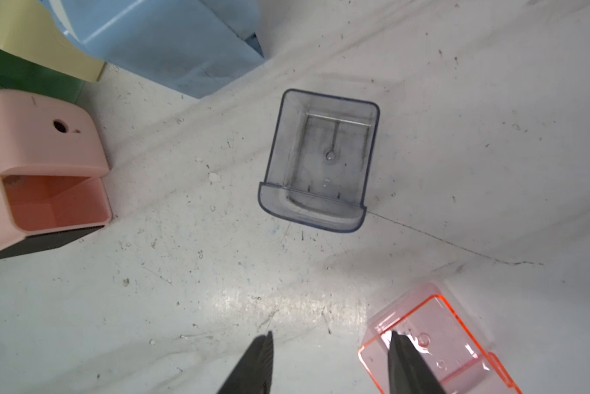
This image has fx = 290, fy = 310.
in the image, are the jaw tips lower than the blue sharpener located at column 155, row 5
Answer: Yes.
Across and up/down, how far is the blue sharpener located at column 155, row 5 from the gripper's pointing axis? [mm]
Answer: Move 67mm left and 97mm up.
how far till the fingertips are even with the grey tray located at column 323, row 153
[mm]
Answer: It's 99mm.
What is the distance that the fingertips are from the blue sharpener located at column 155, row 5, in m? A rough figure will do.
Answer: Distance is 0.13m.
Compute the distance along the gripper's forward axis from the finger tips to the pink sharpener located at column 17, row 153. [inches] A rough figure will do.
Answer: About 3in.
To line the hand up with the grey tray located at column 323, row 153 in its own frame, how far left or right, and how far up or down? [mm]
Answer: The gripper should go 6mm left and 28mm up.
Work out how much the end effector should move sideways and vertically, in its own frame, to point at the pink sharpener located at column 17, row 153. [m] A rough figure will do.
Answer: It's 0.17m left and 0.04m up.
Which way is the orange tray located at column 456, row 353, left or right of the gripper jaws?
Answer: Right, that's it.
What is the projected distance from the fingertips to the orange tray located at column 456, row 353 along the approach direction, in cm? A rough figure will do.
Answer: 4cm along the approach axis.
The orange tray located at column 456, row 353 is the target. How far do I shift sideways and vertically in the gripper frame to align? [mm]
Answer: Go 69mm right and 60mm down.
